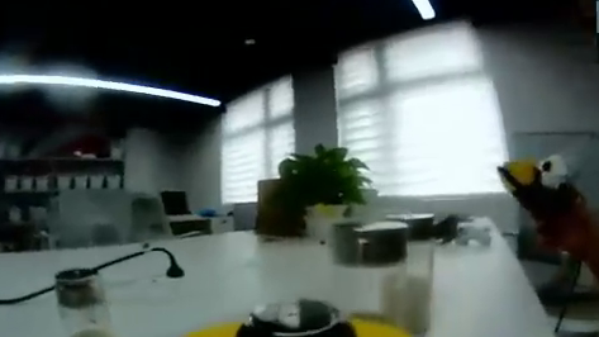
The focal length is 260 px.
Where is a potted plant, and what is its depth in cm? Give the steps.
Pixel: (322, 184)
Opposite edges: (291, 211), (348, 158)
Size in the image = √((348 − 291)² + (211 − 158)²) = 78 px
True size ≈ 31.7 cm
Distance from the camera = focal length × true size / size in the image = 260 × 31.7 / 78 = 105.7 cm
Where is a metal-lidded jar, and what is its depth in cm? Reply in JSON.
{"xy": [296, 336], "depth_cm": 9.2}
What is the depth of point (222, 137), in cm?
448.4
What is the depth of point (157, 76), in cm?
335.9
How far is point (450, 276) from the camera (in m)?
0.411
